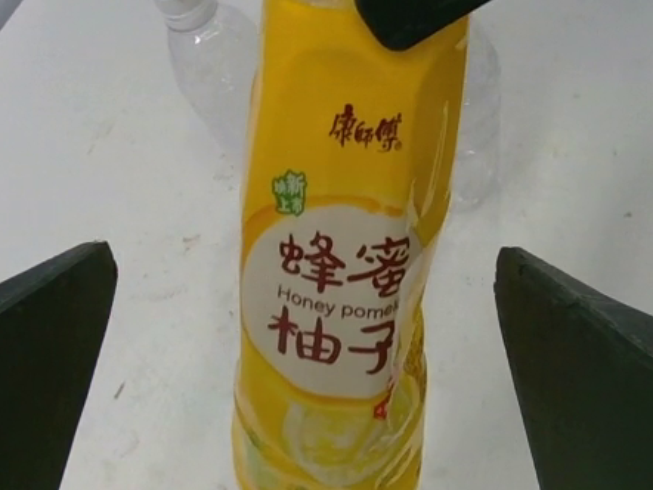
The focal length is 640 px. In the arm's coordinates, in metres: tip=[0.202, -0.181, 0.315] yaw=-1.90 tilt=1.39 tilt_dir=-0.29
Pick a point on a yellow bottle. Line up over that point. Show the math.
Yellow bottle: pixel (356, 104)
Going straight down, the gripper lands at: (302, 257)
Gap right in the picture ≈ 0.020 m
Gap up in the picture ≈ 0.012 m
Picture right, in the arm's axes = (cos(yaw), sin(yaw)) = (cos(-1.90), sin(-1.90)) = (-0.323, -0.946)
Picture up, in the arm's axes = (-sin(yaw), cos(yaw)) = (0.946, -0.323)
Move = gap right × picture right + gap up × picture up = 0.020 × (-0.323, -0.946) + 0.012 × (0.946, -0.323) = (0.005, -0.023) m
Target = tip + move = (0.202, -0.181) + (0.005, -0.023) = (0.207, -0.204) m
Distance to move = √(0.005² + (-0.023)²) = 0.024 m
Lined up before the move (within 0.02 m)? 0.024 ≥ 0.02, so no
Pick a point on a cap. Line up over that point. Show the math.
Cap: pixel (186, 3)
Going straight down, the gripper lands at: (302, 257)
Gap right in the picture ≈ -0.098 m
Gap up in the picture ≈ 0.199 m
Picture right, in the arm's axes = (cos(yaw), sin(yaw)) = (cos(-1.90), sin(-1.90)) = (-0.323, -0.946)
Picture up, in the arm's axes = (-sin(yaw), cos(yaw)) = (0.946, -0.323)
Move = gap right × picture right + gap up × picture up = -0.098 × (-0.323, -0.946) + 0.199 × (0.946, -0.323) = (0.220, 0.028) m
Target = tip + move = (0.202, -0.181) + (0.220, 0.028) = (0.422, -0.153) m
Distance to move = √(0.220² + 0.028²) = 0.222 m
Lined up before the move (within 0.02 m)? 0.222 ≥ 0.02, so no
